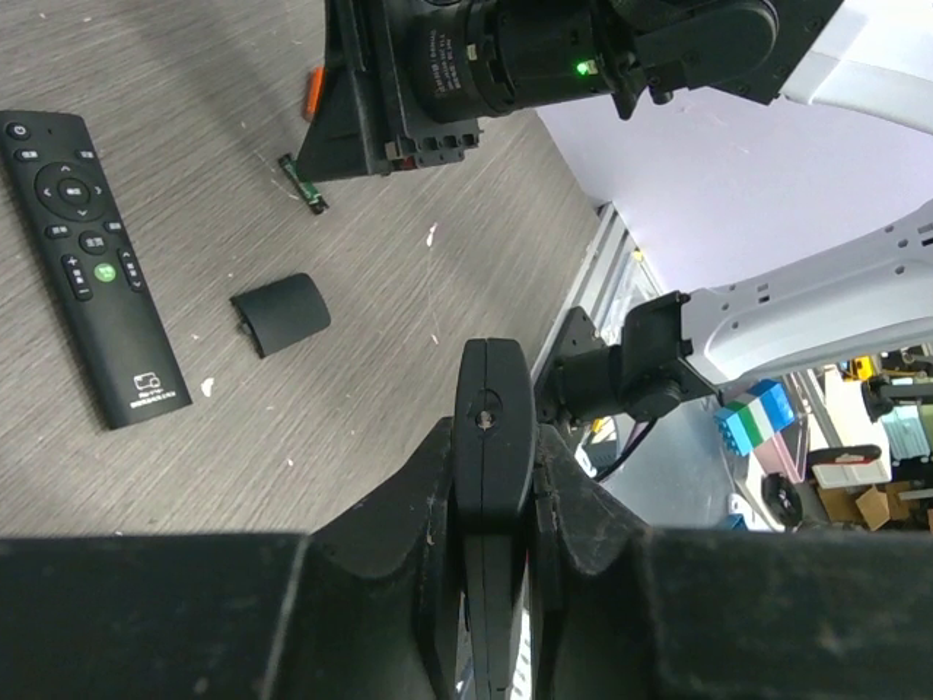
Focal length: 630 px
I'm trying to figure out if the green battery located at 308,190 or the remote control located at 45,149 is closer to the camera. Which?

The remote control

How much length does the remote control located at 45,149 have? Report lengths in cm. A rough figure will do.

About 15 cm

